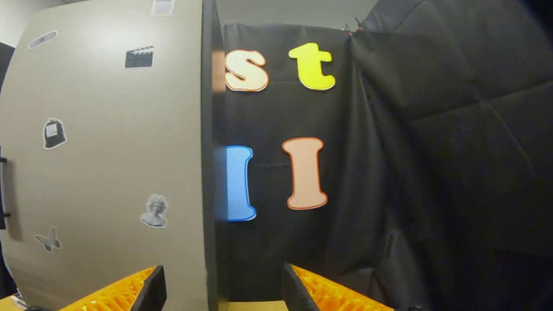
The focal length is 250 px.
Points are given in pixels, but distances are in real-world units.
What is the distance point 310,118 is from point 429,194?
0.55 m

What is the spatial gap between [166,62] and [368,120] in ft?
2.78

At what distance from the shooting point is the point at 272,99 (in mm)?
935

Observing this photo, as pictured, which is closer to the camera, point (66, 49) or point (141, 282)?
point (141, 282)

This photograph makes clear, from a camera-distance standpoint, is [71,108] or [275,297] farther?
[275,297]

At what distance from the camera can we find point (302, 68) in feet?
3.27

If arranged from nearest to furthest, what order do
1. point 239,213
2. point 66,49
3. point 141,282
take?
point 141,282, point 66,49, point 239,213

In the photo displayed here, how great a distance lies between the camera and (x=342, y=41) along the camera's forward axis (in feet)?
3.49

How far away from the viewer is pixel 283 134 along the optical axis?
916 millimetres

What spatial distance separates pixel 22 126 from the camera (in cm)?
23.3

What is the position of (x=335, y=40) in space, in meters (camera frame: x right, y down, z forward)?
(0.329, -0.646, 1.064)

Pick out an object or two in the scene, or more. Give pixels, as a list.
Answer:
- door (109, 178)

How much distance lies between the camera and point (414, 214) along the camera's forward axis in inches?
28.42

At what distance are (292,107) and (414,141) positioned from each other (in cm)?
49.1

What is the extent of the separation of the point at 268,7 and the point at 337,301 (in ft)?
4.59

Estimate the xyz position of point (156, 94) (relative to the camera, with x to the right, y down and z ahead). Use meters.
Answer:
(-0.176, -0.109, 0.321)

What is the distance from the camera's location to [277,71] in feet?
3.18

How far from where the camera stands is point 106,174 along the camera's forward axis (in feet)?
0.94
